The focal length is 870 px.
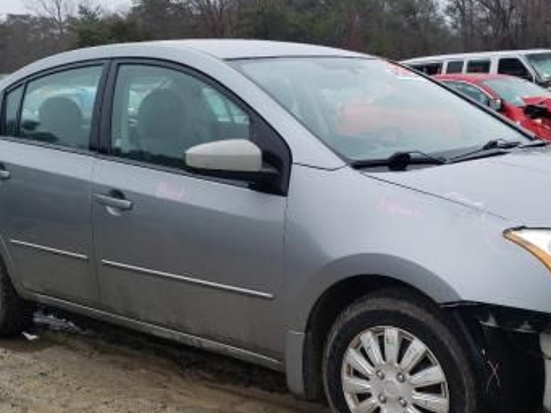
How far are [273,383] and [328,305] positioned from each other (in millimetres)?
1016

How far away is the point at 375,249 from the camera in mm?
3268

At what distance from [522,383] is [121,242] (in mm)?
2066

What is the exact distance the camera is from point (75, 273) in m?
4.60

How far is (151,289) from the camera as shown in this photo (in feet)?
13.7

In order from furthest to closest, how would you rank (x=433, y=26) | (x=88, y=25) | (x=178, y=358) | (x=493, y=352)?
1. (x=433, y=26)
2. (x=88, y=25)
3. (x=178, y=358)
4. (x=493, y=352)

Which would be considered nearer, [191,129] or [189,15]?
[191,129]

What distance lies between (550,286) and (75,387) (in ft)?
8.67

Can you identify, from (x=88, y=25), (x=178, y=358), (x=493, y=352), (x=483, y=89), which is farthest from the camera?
(x=88, y=25)

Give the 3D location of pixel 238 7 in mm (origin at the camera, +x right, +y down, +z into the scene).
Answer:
(-3060, -16740, 74979)

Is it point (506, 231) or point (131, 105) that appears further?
point (131, 105)

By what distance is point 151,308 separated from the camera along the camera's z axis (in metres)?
4.22

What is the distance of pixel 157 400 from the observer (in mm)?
4257

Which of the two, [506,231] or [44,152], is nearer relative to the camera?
[506,231]

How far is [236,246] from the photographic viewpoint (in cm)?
374

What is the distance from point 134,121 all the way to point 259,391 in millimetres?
1472

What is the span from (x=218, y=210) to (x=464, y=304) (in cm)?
125

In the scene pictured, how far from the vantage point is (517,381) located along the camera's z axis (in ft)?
10.2

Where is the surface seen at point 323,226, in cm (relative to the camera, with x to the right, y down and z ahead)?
(19, 8, 346)

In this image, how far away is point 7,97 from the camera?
17.4 ft

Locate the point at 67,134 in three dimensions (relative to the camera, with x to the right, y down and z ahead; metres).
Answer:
(-1.10, -0.38, 4.74)

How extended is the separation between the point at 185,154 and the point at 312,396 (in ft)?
3.96

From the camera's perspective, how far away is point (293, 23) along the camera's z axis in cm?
6705
